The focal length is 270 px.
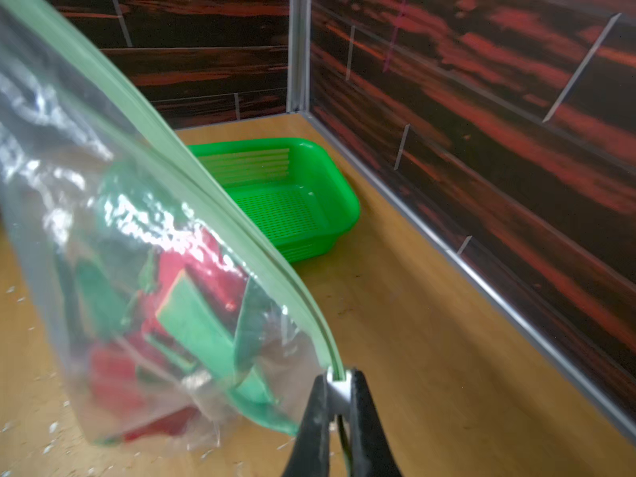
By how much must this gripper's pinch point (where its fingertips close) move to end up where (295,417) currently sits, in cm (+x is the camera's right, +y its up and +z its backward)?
(-1.5, -2.2, -2.1)

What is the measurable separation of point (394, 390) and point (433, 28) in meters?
0.540

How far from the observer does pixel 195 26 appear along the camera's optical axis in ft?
2.172

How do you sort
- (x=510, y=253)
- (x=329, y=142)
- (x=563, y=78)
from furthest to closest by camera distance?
(x=329, y=142) → (x=510, y=253) → (x=563, y=78)

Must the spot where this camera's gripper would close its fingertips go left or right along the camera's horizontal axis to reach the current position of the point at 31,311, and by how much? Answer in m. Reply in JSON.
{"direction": "left", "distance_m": 0.403}

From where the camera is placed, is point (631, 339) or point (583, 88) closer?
point (583, 88)

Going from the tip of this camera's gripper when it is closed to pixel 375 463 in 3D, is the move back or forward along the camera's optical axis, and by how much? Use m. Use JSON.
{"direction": "back", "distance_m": 0.036}

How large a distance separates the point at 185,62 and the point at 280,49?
0.867 ft

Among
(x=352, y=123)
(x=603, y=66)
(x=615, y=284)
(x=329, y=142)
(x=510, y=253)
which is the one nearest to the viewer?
(x=603, y=66)

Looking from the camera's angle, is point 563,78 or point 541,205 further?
point 541,205

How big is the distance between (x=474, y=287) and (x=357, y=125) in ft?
1.519

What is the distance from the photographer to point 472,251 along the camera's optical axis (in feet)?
1.703

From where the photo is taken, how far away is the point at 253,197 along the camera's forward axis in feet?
1.906

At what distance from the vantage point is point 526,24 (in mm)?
330

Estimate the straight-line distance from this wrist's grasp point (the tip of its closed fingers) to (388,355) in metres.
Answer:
0.332

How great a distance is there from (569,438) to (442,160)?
1.431ft

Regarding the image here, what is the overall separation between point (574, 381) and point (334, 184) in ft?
1.597

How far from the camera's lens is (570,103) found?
0.317 metres

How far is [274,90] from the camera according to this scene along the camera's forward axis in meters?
0.854

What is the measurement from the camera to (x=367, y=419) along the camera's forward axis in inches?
2.80

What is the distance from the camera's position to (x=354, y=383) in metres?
0.086

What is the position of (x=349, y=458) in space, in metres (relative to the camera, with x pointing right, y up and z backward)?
(0.008, -0.048, -0.063)

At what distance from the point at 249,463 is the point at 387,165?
0.585m

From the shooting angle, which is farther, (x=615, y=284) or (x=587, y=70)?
(x=615, y=284)

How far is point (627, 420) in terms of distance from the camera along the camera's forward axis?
0.371m

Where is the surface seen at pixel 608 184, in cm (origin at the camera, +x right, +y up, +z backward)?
(36.2, 6.3, -31.3)

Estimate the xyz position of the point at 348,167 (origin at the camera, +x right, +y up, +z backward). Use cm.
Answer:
(8.4, 17.6, -70.6)
